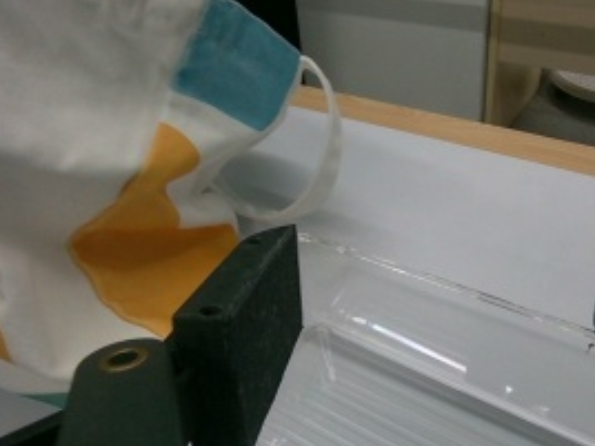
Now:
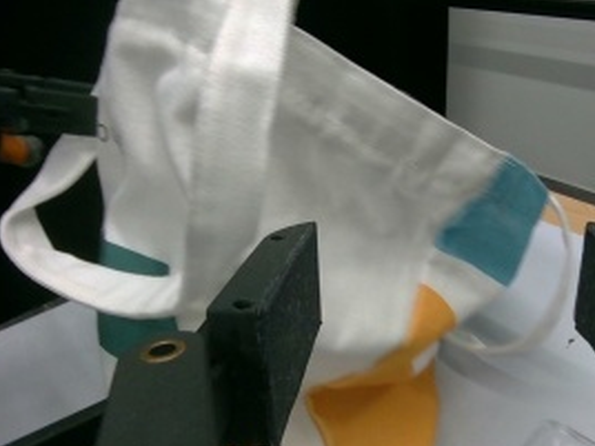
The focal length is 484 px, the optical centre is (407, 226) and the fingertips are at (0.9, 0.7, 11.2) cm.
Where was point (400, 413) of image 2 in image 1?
[186, 270]
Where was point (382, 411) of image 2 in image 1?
[167, 269]
